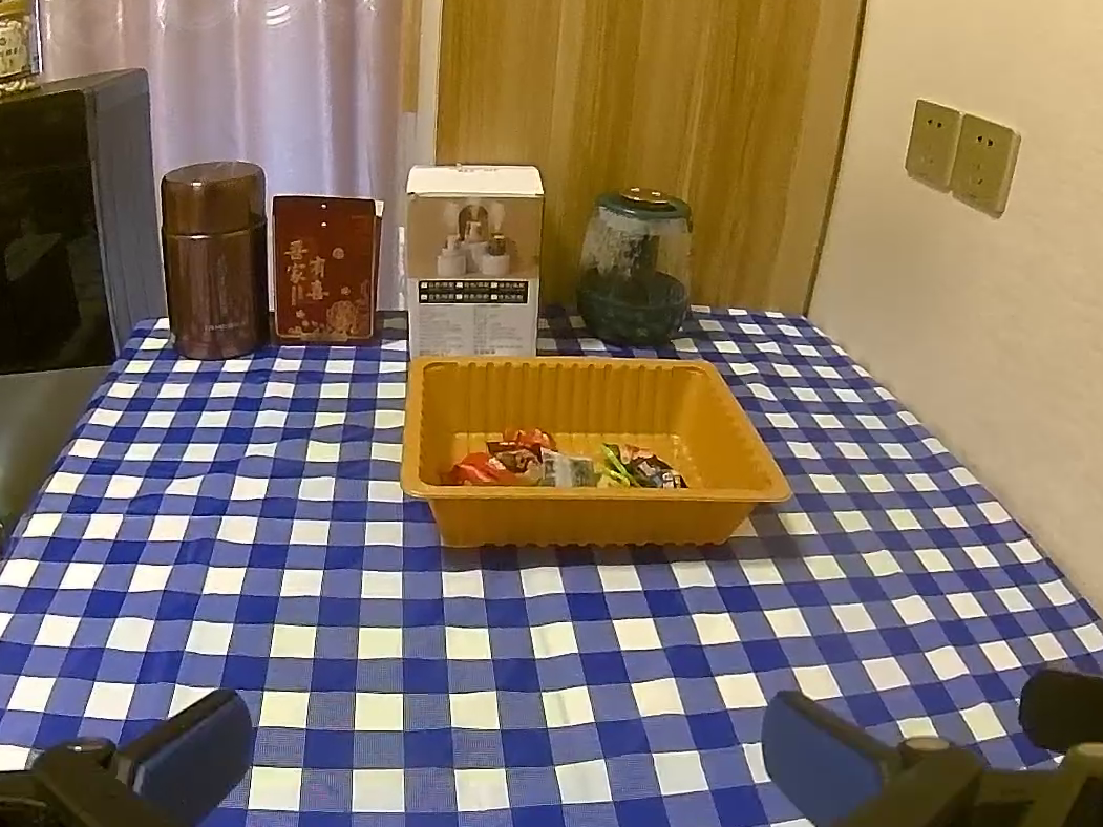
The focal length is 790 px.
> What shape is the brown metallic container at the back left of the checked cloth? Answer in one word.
Cylindrical
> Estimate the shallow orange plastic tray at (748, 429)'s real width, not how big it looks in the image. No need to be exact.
278 millimeters
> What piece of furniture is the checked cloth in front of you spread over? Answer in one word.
Table
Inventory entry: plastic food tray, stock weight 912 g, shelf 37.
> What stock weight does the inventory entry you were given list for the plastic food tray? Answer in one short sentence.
The listed stock weight is 912 g.
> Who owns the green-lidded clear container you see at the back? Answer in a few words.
Can't tell from the photo.
